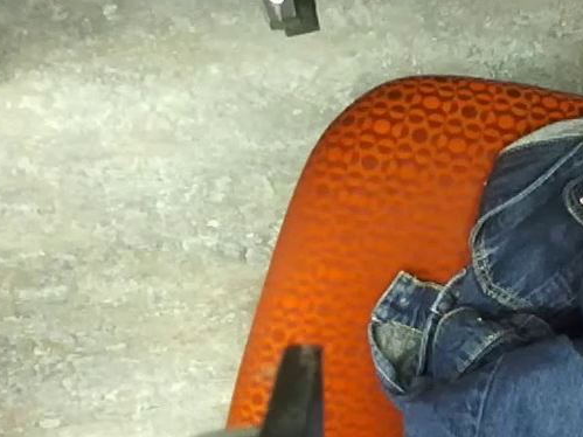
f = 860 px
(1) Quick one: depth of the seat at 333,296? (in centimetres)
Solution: 68.3 centimetres from the camera.
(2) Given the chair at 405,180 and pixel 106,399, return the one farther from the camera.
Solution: Pixel 106,399 lies farther out.
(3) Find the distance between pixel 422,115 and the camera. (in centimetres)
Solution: Maybe 67.0 centimetres.
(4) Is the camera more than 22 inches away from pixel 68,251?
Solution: yep
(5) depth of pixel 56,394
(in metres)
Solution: The depth is 1.350 metres.
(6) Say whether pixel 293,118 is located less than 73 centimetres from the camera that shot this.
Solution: nope
